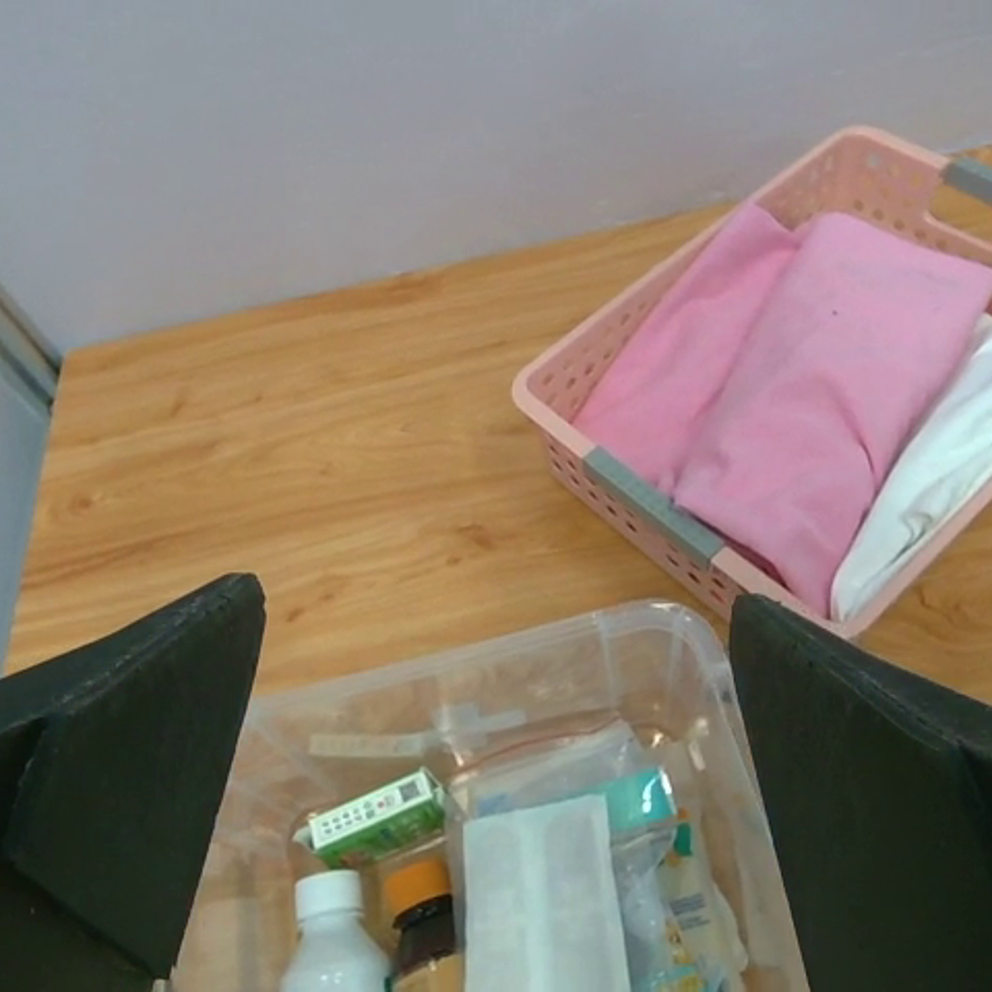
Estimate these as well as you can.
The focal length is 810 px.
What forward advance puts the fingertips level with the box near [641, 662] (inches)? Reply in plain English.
Along where the gripper points, the separation between its tips and the box near [641, 662] is 3.1 inches.
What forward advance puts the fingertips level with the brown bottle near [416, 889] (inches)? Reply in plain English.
Along where the gripper points, the separation between its tips and the brown bottle near [416, 889] is 0.4 inches.
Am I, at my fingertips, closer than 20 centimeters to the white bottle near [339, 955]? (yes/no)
No.
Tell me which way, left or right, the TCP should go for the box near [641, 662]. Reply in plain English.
For alignment with the box near [641, 662], the direction of travel is right.
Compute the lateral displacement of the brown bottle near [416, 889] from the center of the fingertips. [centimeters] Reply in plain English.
The lateral move that lines the hand up with the brown bottle near [416, 889] is 3.3 centimeters to the left.
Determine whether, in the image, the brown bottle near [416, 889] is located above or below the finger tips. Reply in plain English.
In the image, the brown bottle near [416, 889] is below the finger tips.
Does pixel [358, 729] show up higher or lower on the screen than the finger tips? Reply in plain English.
In the image, pixel [358, 729] appears lower than the finger tips.
